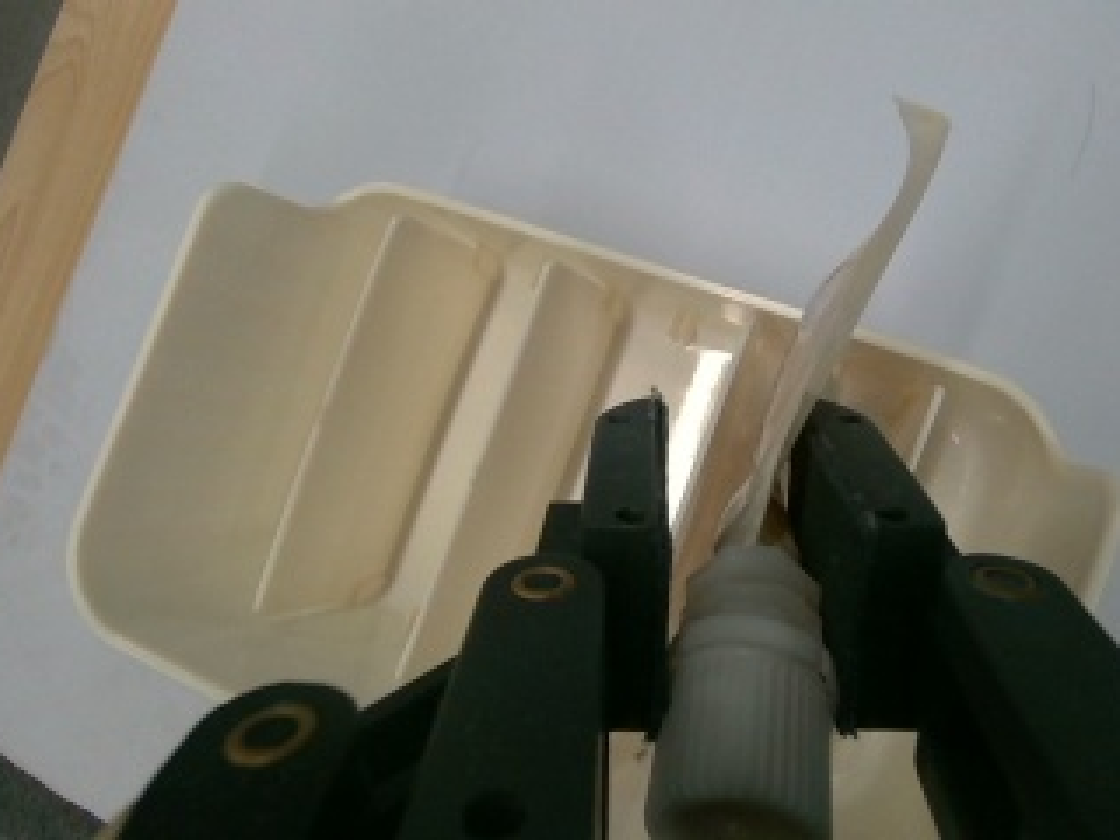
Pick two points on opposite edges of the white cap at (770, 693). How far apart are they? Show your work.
Physical span ≈ 1.7 cm
Edge pixels: (673, 693), (831, 693)
Span in the image = 831 - 673 = 158 px
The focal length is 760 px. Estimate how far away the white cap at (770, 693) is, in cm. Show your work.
Distance = focal length * physical span / span in the image = 760 * 1.7 / 158 = 8.2 cm
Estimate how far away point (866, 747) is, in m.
0.231
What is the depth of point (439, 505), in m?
0.268
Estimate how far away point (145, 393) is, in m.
0.200
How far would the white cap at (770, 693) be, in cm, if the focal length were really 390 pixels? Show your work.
Distance = focal length * physical span / span in the image = 390 * 1.7 / 158 = 4.2 cm
